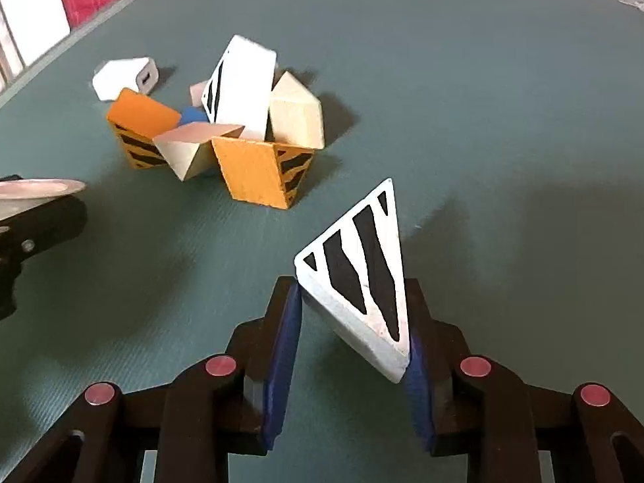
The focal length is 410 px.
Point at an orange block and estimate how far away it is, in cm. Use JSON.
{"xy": [261, 172], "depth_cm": 17.2}
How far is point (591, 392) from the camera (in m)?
0.06
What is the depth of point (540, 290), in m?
0.15
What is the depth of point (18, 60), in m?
1.44
